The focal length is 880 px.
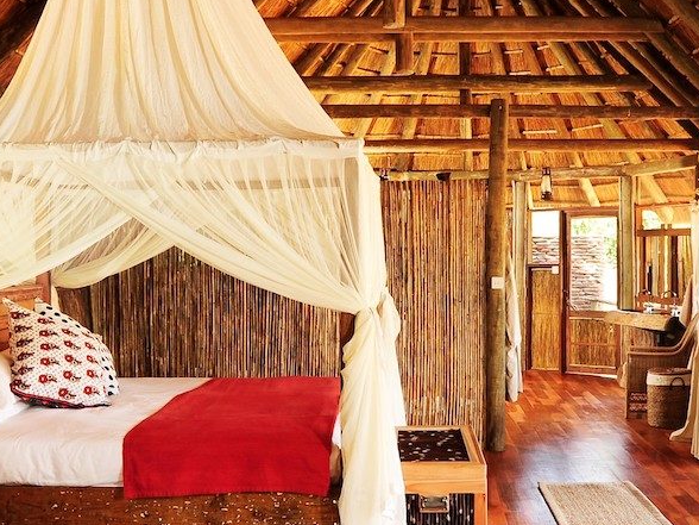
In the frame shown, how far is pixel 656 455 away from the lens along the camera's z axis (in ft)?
18.3

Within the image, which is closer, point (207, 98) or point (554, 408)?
point (207, 98)

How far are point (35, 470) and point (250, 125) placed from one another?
151 cm

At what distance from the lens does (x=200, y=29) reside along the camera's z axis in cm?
341

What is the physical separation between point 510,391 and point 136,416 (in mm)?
3842

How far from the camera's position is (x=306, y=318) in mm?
5491

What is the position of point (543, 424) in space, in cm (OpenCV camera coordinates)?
(147, 123, 658)

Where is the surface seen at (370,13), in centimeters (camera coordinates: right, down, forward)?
(17, -198, 707)

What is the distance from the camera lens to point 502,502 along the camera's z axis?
4.56m

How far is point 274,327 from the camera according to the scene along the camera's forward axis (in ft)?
18.0

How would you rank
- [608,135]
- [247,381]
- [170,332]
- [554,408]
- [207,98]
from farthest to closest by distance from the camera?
1. [608,135]
2. [554,408]
3. [170,332]
4. [247,381]
5. [207,98]

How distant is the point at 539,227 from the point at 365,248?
7.12 meters

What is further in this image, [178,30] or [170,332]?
[170,332]

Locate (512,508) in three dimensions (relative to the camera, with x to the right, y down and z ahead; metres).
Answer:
(0.84, 1.26, 4.44)

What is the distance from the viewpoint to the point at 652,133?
8.22 metres

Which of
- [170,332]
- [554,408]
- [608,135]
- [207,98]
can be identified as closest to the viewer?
[207,98]

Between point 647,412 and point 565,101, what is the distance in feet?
11.1

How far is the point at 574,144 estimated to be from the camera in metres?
7.72

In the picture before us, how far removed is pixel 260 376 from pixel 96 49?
8.45 feet

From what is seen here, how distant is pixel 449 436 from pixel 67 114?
84.4 inches

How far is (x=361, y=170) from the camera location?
315 centimetres

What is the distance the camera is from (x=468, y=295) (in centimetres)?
581

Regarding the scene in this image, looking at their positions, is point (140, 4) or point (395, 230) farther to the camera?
point (395, 230)
